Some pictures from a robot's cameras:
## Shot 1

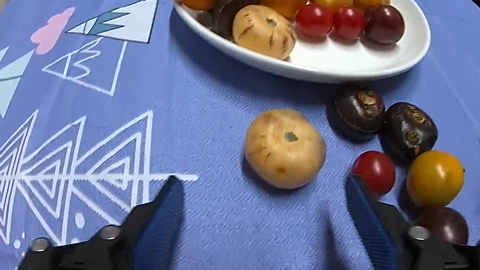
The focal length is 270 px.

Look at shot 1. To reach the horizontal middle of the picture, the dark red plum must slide left.
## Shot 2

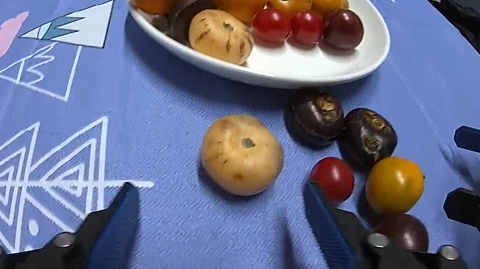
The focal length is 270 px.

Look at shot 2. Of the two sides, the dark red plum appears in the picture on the right.
